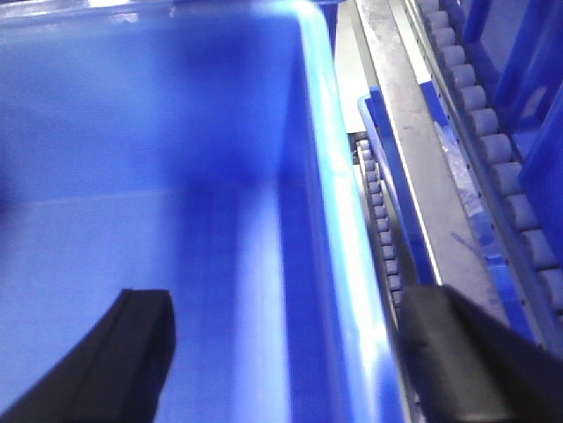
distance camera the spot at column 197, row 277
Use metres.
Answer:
~0.353 metres.
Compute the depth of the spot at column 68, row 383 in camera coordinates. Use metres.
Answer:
~0.079 metres.
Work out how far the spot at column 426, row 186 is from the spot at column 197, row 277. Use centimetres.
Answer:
~19.7 centimetres.
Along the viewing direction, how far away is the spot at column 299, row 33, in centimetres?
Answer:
~28.2 centimetres.
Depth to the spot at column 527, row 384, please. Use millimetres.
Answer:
~71 millimetres.
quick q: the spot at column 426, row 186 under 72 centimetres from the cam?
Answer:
Yes.
